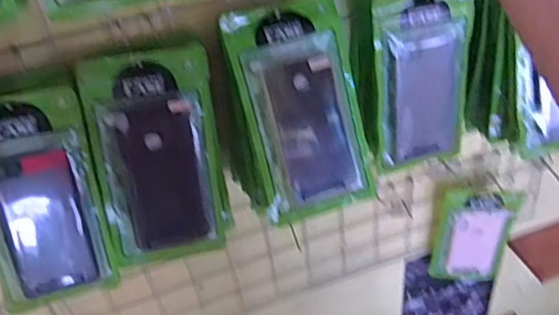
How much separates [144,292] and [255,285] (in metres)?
0.169

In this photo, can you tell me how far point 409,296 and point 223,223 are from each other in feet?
1.821

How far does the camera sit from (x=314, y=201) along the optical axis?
0.564m

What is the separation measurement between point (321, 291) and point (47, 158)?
557 millimetres

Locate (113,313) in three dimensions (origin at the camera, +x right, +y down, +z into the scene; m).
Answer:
(-0.230, 0.215, 0.783)

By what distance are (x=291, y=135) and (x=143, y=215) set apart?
17.0 centimetres

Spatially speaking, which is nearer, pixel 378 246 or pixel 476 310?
pixel 378 246

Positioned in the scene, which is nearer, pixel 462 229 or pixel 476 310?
pixel 462 229

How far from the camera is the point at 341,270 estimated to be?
90.8 cm

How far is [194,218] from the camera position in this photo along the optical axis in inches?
23.00

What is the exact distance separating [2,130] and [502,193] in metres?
0.677

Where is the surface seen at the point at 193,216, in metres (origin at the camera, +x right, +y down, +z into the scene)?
(-0.089, 0.060, 0.583)

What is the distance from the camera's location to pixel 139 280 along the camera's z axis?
775 millimetres

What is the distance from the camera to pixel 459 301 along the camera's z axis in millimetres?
1098

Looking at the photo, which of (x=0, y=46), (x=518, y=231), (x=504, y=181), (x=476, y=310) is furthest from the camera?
(x=476, y=310)

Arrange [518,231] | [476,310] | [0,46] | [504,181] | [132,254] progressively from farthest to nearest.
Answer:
[476,310], [518,231], [504,181], [132,254], [0,46]

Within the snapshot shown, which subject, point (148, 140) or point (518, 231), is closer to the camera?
point (148, 140)

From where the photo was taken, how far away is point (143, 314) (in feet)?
2.639

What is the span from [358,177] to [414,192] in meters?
0.307

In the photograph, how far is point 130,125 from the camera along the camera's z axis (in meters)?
0.532

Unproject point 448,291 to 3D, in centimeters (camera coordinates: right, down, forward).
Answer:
(31.9, 25.3, 106.9)

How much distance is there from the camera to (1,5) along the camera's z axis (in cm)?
39.4

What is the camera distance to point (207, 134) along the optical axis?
0.557 m
